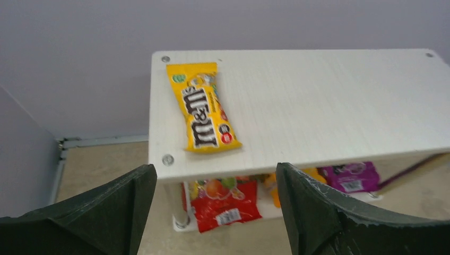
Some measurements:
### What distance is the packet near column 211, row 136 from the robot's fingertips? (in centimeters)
About 9.5 cm straight-line.

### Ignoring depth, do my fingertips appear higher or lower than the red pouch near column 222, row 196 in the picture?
The fingertips are higher in the picture.

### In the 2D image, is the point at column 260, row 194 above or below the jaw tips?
In the 2D image, the point at column 260, row 194 is below the jaw tips.

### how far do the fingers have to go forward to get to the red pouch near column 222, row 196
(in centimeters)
I'd say 12.4 cm.

